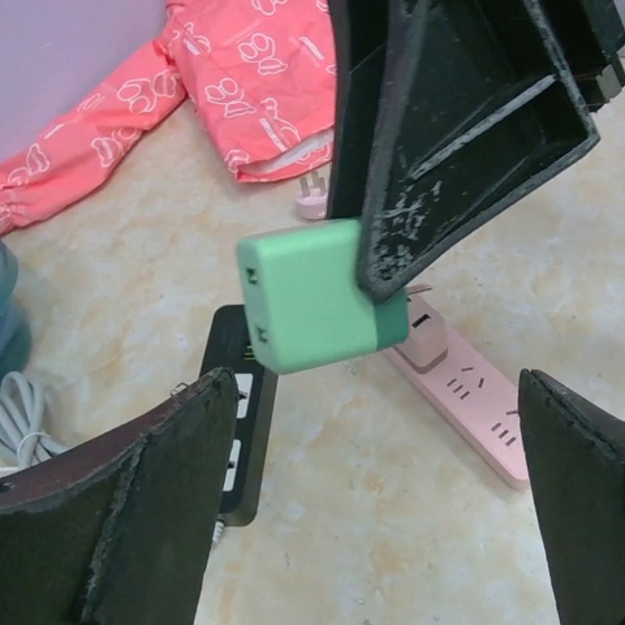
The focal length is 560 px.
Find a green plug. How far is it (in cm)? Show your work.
Position in the image: (319, 324)
Edge pixels: (307, 225), (338, 361)
Span in pixels = √((338 - 307)² + (361 - 225)²) = 139 px
Actual span ≈ 4.0 cm
Distance = focal length · actual span / span in pixels = 560 · 4.0 / 139 = 16.1 cm
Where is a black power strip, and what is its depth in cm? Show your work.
Position in the image: (227, 354)
Edge pixels: (229, 304), (256, 512)
Span in pixels = √((256 - 229)² + (512 - 304)²) = 210 px
Actual span ≈ 15.5 cm
Distance = focal length · actual span / span in pixels = 560 · 15.5 / 210 = 41.3 cm
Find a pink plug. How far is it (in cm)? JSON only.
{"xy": [311, 192], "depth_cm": 51.5}
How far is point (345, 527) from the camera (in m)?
0.361
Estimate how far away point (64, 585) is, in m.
0.067
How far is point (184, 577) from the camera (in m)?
0.109
